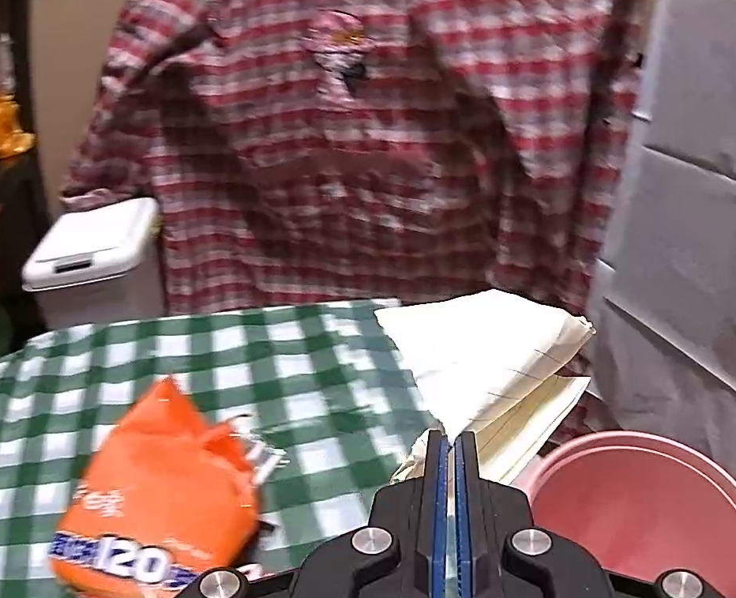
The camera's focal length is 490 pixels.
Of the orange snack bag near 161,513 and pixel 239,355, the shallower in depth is the orange snack bag near 161,513.
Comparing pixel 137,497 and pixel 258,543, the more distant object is pixel 258,543.
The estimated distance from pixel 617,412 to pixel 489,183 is 330 mm.
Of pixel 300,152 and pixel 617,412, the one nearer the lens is pixel 617,412.
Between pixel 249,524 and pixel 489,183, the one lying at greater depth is pixel 489,183.
